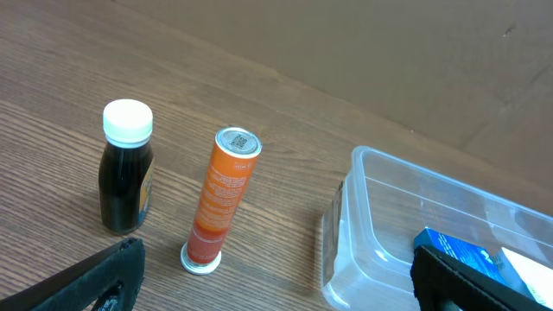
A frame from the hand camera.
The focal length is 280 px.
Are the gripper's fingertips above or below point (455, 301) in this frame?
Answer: above
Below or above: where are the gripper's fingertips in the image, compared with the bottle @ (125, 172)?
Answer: below
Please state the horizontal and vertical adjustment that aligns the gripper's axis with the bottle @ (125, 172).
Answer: left 10.4 cm, down 2.2 cm
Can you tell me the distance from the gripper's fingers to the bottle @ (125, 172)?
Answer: 14.3 cm
